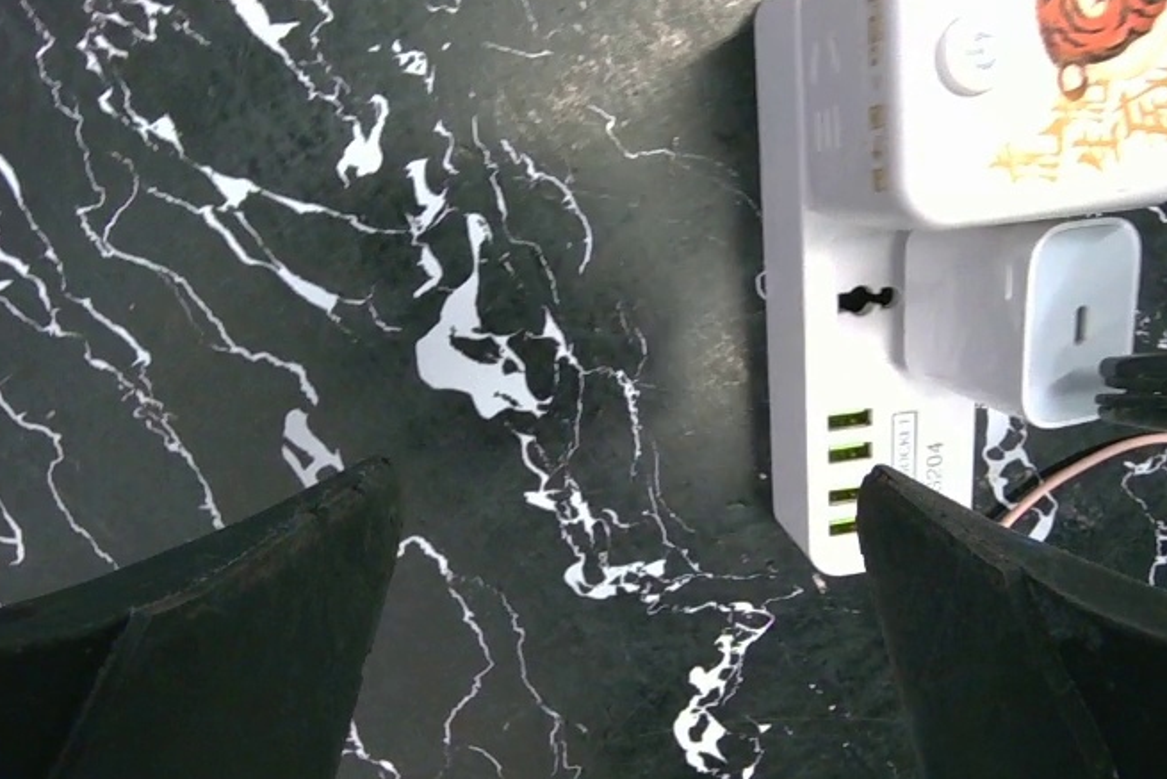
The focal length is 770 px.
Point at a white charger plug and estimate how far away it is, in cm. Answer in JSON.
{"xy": [1018, 298], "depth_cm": 15.3}
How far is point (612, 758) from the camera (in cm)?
25.8
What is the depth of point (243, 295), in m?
0.203
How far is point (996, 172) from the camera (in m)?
0.130
